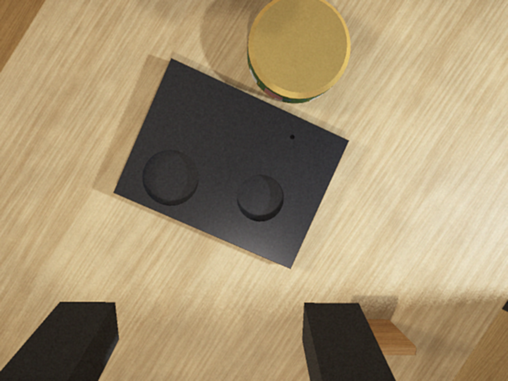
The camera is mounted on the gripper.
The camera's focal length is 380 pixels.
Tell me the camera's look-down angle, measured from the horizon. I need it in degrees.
85
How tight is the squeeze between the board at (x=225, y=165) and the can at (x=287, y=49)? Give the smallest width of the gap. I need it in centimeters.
0.7
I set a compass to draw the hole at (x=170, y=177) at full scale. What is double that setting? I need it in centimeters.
4.9
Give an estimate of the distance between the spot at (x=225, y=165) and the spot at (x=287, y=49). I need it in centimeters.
10.9
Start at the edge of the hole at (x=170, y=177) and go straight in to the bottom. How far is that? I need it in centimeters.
0.8
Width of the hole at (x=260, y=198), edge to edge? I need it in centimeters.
4.2
